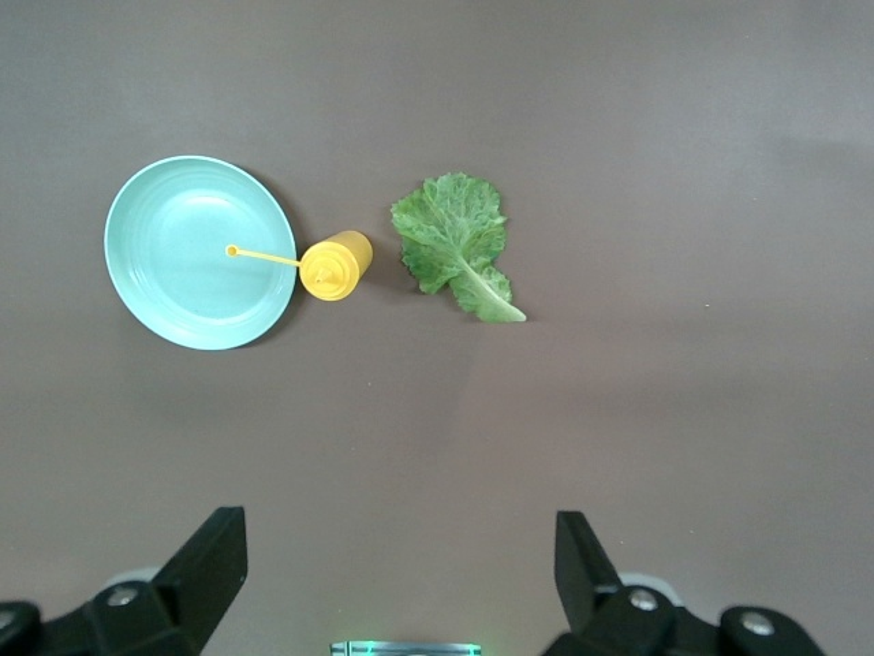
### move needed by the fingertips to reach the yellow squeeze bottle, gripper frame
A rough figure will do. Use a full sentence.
In the end effector's own frame, reaching the yellow squeeze bottle takes a move of 7 cm to the left, 8 cm up and 26 cm forward.

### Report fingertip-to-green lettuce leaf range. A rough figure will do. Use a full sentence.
The separation between the fingertips and the green lettuce leaf measures 40 cm.

